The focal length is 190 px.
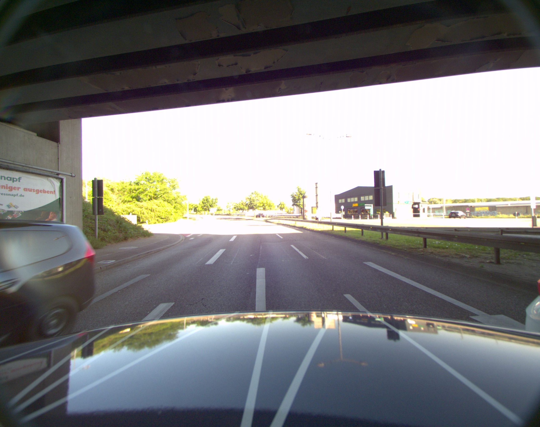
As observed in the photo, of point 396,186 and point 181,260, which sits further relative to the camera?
point 396,186

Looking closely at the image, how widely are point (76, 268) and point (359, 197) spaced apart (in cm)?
5334

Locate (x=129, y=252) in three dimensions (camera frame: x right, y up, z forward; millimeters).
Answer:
(-6419, -1676, 8613)

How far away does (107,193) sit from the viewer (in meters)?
44.0

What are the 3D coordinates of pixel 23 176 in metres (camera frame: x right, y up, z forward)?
(-8.38, 1.31, 6.43)

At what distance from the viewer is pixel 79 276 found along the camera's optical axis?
2778mm

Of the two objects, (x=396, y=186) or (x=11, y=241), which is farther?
(x=396, y=186)

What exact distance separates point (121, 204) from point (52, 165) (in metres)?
45.6

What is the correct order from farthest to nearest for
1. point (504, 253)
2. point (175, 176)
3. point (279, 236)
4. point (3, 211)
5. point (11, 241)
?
point (175, 176) > point (279, 236) > point (3, 211) > point (504, 253) > point (11, 241)

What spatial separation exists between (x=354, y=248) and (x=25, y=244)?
949 cm

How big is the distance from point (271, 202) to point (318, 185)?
2739 cm

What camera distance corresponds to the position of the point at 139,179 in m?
52.2

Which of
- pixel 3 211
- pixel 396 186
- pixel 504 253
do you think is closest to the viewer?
pixel 504 253

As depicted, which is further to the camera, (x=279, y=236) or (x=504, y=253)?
(x=279, y=236)

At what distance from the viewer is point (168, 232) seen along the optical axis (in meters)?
21.5

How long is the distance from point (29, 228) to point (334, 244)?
12106 mm

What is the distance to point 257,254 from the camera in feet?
27.0

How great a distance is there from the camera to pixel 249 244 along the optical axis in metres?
11.1

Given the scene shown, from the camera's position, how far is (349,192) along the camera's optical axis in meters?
52.5

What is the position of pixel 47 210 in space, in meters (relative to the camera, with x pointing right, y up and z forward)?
(-8.33, 0.18, 7.07)

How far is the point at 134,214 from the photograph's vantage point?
139ft

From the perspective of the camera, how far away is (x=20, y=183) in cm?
633

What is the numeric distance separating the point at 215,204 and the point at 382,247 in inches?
2062
